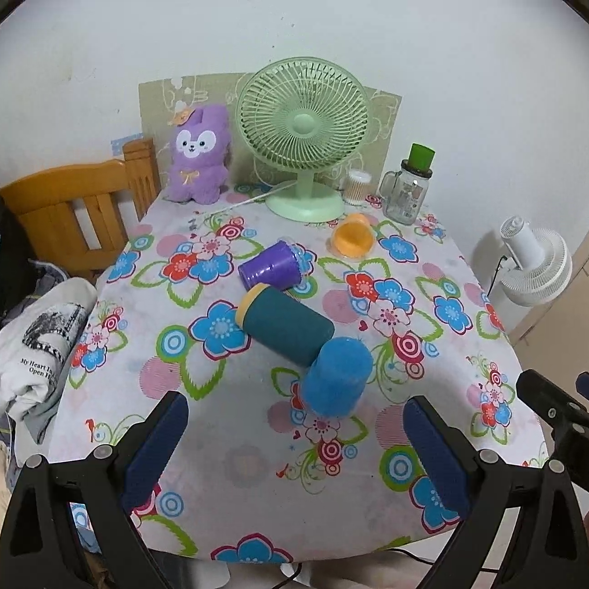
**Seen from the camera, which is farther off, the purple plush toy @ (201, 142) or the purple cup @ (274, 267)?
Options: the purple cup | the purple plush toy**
the purple plush toy

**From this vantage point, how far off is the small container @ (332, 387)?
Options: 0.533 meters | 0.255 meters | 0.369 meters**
0.255 meters

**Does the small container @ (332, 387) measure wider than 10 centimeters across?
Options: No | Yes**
No

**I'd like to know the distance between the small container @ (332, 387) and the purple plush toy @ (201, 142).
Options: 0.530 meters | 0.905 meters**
0.530 meters

